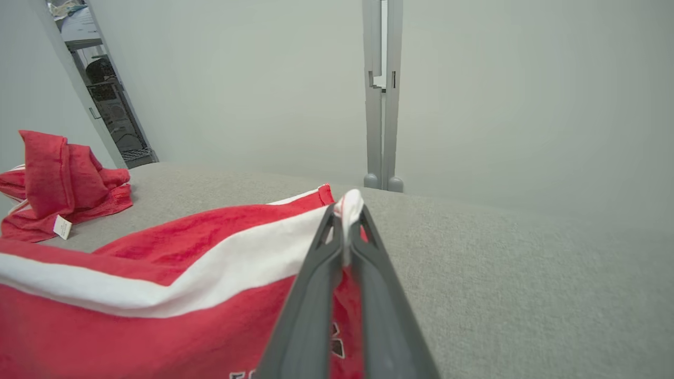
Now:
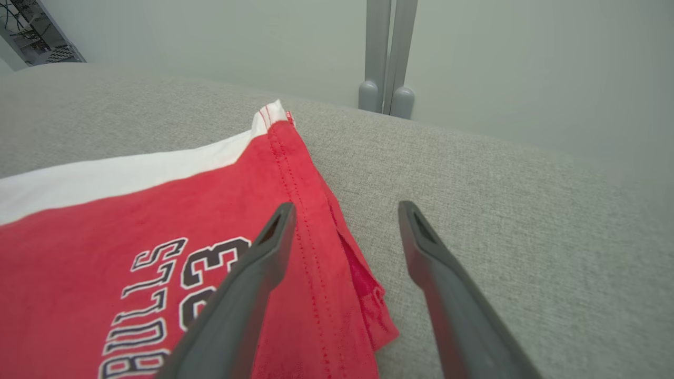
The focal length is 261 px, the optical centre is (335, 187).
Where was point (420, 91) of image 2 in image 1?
[407, 179]
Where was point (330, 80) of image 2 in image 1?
[343, 173]
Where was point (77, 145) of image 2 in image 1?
[210, 202]
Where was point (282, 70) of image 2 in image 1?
[309, 167]
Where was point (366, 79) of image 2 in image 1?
[369, 172]
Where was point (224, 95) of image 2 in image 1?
[285, 179]
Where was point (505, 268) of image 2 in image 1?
[428, 244]
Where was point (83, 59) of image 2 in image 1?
[156, 159]
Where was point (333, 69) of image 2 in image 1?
[345, 166]
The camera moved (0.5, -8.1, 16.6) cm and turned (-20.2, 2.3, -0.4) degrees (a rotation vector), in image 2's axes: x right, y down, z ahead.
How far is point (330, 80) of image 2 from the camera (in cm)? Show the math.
Same point in image 1: (343, 173)
Lens distortion: small
Corrected for the turn = (343, 173) rotated by (20.2, -2.3, 0.4) degrees = (333, 75)
Parallax in y = 75 − 80 = -5 px, too small to triangulate
Estimated depth ≈ 52.8 cm
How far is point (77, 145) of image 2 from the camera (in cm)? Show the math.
Same point in image 1: (210, 202)
Lens distortion: too large to triangulate
Estimated depth ≈ 20.3 cm
